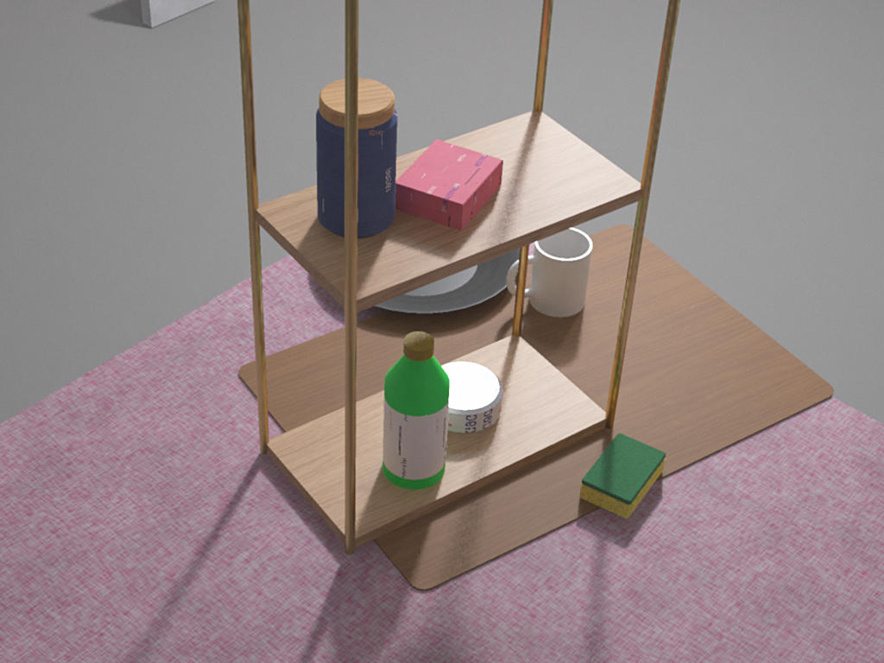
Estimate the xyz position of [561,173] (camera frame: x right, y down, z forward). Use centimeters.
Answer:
(11.6, -15.3, 143.8)

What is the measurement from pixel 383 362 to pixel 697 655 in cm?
50.9

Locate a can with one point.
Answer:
(472,397)

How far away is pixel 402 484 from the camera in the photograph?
1.517 metres

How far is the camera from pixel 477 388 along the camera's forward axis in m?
1.591

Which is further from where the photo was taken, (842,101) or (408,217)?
(842,101)

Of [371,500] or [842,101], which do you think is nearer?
[371,500]

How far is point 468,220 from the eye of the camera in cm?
136.4

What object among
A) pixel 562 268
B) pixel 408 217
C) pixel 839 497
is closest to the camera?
pixel 408 217

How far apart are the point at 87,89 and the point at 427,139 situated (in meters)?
0.798

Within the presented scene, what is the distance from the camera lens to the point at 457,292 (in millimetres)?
1789

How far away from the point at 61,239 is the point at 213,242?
0.986ft

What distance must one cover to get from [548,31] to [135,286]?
1546 mm

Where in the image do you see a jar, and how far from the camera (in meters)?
(370, 157), 1.282 meters

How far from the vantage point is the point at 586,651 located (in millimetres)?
1388

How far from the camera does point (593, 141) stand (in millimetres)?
3307

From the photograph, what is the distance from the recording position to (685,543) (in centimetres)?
150.0

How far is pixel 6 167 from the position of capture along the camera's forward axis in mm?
3128

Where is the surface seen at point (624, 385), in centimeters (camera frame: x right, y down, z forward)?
(20.7, 6.1, 168.0)
